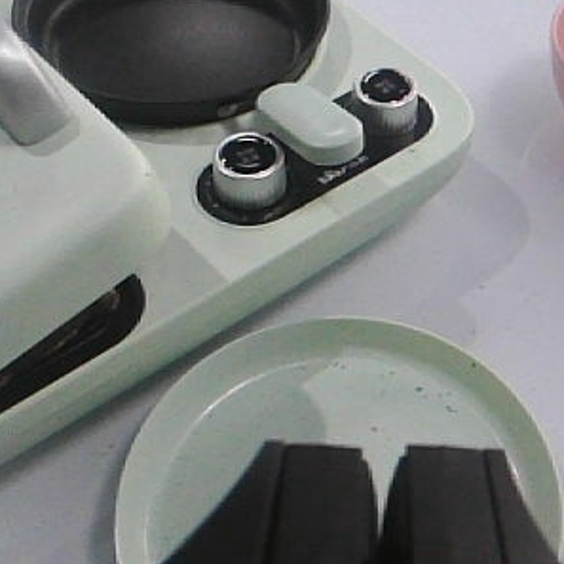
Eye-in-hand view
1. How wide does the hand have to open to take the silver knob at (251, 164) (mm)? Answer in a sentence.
I'd say 32mm.
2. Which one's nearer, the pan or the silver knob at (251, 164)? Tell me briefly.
The silver knob.
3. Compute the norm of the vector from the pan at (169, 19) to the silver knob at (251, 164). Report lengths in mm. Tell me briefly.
roughly 165mm
